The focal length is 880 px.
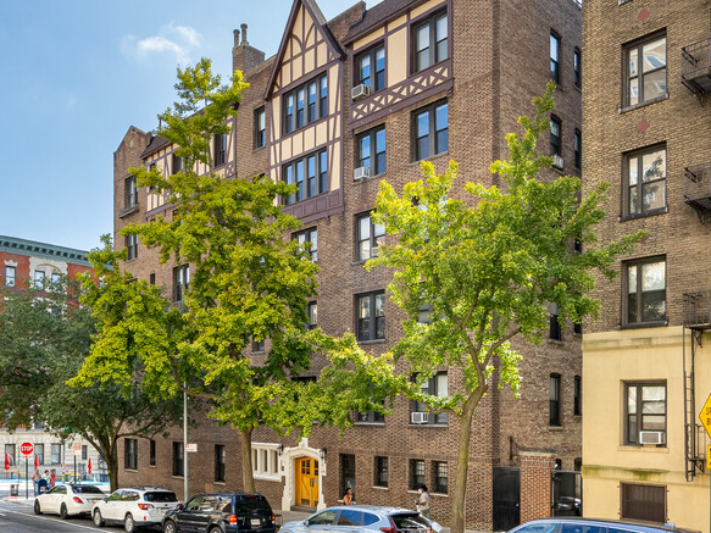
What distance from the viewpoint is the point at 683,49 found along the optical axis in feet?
76.0

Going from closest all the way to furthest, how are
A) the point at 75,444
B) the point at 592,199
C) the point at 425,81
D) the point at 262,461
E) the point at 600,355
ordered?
the point at 592,199
the point at 600,355
the point at 425,81
the point at 262,461
the point at 75,444

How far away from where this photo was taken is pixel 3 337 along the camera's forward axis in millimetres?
38809

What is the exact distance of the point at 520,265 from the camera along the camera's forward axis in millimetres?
19687

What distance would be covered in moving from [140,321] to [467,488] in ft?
39.3

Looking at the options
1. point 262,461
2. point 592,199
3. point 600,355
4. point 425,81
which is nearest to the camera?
point 592,199

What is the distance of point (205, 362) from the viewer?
27681 mm

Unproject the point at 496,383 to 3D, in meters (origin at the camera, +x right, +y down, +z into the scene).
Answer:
(4.34, 3.59, 28.05)

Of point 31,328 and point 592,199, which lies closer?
point 592,199

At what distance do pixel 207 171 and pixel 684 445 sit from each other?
27518 mm

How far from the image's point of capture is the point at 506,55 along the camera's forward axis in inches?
1179

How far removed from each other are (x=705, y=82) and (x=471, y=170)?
28.9 feet

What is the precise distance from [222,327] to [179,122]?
7.31 metres

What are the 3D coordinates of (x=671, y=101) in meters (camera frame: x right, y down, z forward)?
(8.38, -4.41, 23.89)

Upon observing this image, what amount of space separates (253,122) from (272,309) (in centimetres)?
1503

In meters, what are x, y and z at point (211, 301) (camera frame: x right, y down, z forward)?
(-5.02, 1.22, 30.46)

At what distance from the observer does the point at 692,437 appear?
22.8 m

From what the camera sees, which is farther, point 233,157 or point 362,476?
point 233,157

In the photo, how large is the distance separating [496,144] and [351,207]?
726 centimetres

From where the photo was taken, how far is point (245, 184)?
29066 mm

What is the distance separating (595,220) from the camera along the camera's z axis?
21.3 m

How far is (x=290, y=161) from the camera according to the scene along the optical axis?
3781cm

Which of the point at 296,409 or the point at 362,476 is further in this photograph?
the point at 362,476
